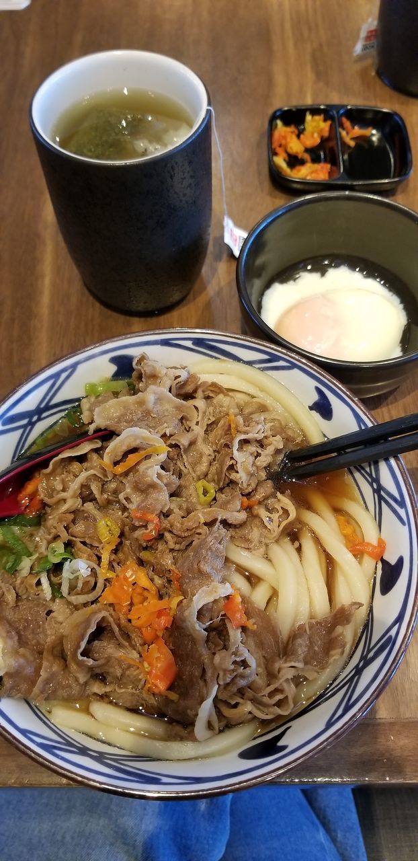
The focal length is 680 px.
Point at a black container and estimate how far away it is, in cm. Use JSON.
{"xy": [136, 196], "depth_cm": 26.8}
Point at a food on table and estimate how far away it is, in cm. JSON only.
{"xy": [337, 313], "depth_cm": 32.4}
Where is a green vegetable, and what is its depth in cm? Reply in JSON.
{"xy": [58, 430], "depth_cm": 28.4}
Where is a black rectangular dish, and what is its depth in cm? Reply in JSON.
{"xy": [338, 149], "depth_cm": 39.4}
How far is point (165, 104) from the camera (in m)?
0.303
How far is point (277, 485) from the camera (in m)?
0.281
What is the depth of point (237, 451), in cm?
26.7
